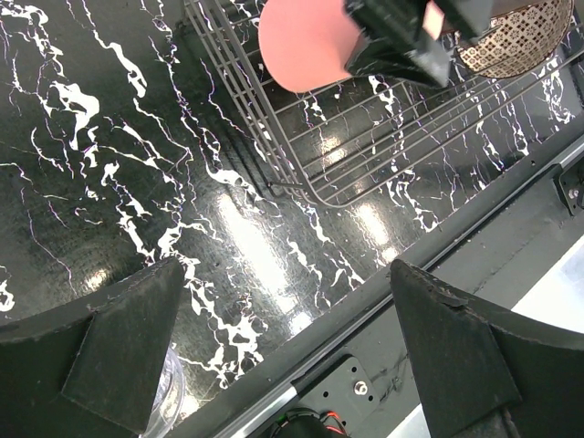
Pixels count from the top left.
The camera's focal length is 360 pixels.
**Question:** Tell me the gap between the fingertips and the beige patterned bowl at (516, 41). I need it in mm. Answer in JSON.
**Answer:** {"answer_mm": 448}

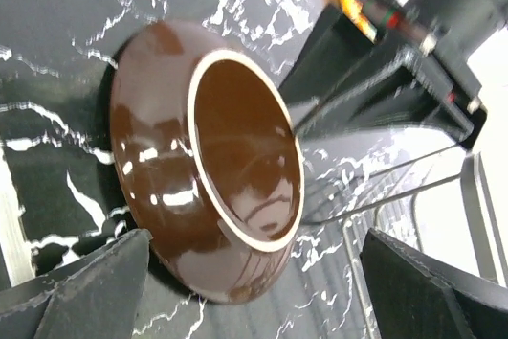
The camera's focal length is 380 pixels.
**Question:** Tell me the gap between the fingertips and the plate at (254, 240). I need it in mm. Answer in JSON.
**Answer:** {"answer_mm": 26}

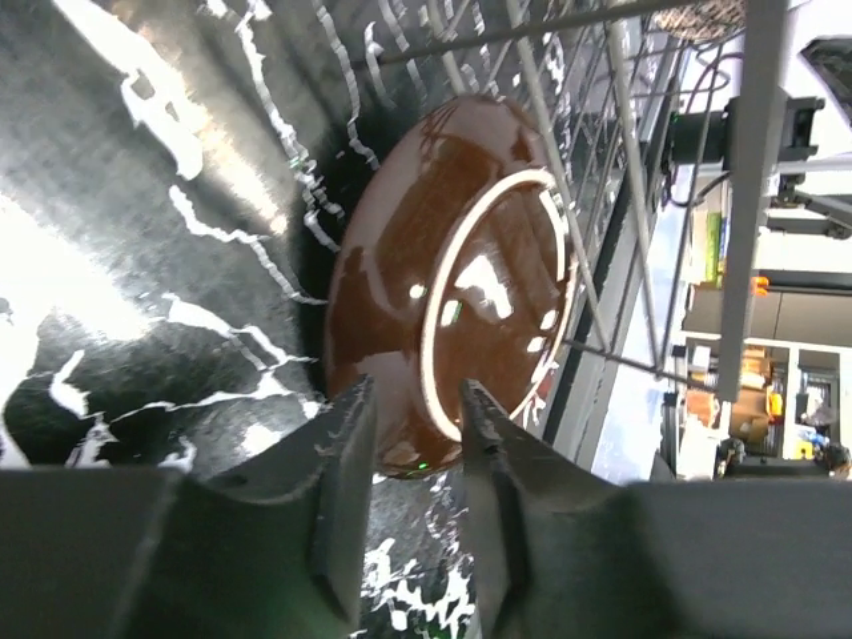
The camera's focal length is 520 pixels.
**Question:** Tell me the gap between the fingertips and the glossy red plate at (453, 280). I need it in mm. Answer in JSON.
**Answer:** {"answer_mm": 36}

